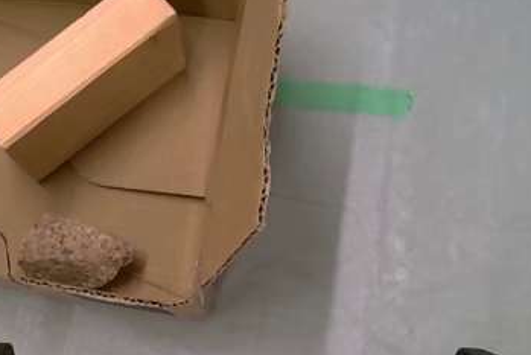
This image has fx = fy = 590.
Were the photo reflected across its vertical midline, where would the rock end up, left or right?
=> right
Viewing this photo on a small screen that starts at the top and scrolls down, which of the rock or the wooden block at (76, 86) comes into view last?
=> the rock
